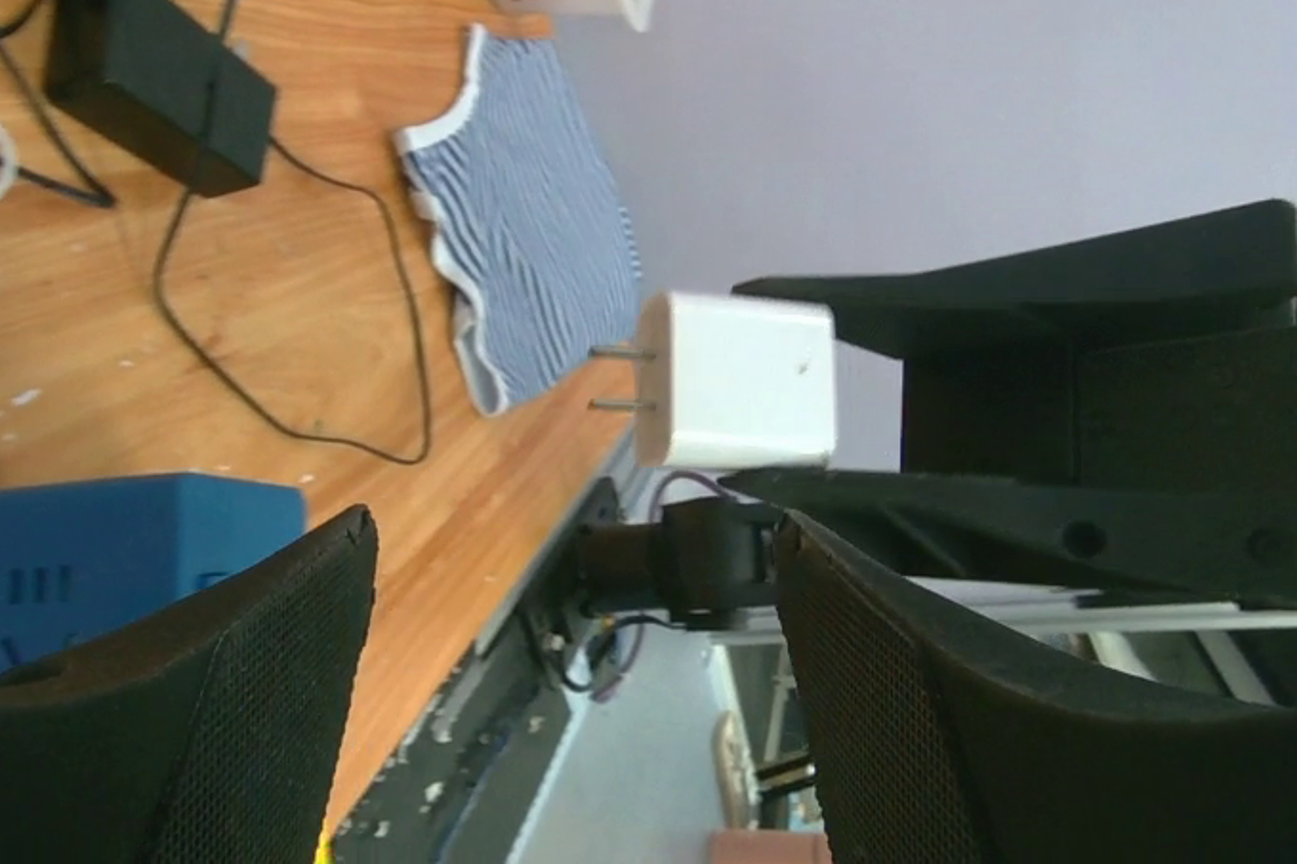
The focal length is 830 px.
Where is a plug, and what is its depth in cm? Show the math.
Position in the image: (729, 353)
Opposite edges: (636, 380), (834, 380)
Span in the image = 834 - 636 = 198 px
Actual span ≈ 4.7 cm
Distance from the camera = focal length · actual span / span in the image = 830 · 4.7 / 198 = 19.7 cm
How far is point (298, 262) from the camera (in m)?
0.372
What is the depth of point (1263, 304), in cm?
18.2
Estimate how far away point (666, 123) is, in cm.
77.1
